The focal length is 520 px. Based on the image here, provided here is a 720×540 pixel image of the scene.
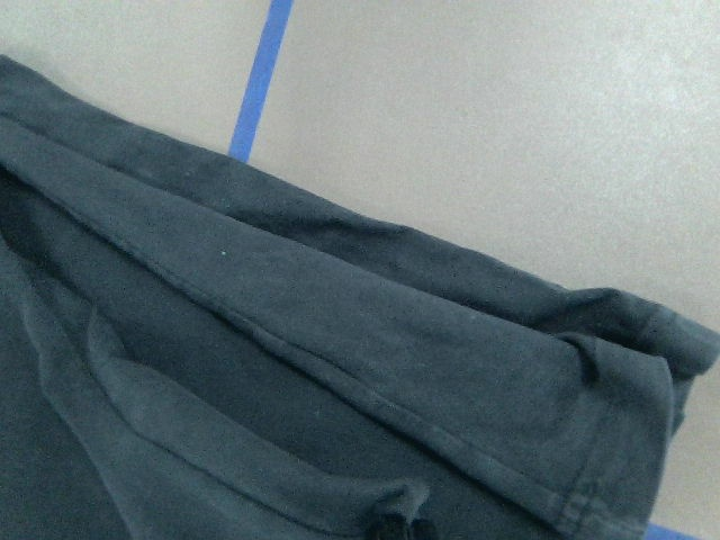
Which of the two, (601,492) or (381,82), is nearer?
(601,492)

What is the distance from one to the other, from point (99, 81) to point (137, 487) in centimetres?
17.5

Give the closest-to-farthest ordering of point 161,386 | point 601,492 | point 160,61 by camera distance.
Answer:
point 601,492 → point 161,386 → point 160,61

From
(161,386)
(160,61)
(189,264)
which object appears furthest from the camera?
(160,61)

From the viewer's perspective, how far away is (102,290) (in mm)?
214

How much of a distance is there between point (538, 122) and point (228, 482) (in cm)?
17.7

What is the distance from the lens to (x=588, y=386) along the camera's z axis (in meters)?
0.18

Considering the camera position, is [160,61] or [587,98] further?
[160,61]

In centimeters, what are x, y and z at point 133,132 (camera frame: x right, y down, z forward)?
(-9.7, -5.8, 22.2)

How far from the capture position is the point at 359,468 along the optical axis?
0.18 metres

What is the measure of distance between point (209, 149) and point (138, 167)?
3.0cm

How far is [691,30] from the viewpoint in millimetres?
202

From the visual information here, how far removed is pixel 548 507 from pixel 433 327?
0.07m

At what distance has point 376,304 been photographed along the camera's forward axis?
19.6 cm

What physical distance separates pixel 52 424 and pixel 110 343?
3.6 cm

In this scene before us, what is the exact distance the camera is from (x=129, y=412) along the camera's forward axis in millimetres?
186

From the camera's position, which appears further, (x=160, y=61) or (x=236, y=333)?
(x=160, y=61)

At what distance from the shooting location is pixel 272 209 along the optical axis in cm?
21.0

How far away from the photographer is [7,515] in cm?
19.3

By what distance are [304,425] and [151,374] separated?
0.199ft

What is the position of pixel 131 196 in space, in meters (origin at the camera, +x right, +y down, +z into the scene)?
(-0.096, -0.030, 0.217)

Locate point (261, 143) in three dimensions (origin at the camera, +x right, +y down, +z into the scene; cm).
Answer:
(-4.3, -5.4, 22.3)

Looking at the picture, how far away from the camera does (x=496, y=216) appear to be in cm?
20.5
